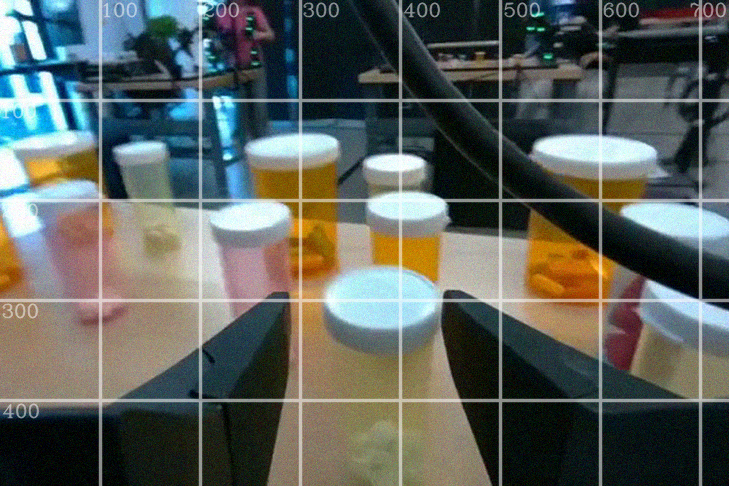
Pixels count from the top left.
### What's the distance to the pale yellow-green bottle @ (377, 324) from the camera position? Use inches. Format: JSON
{"value_in": 3.9}

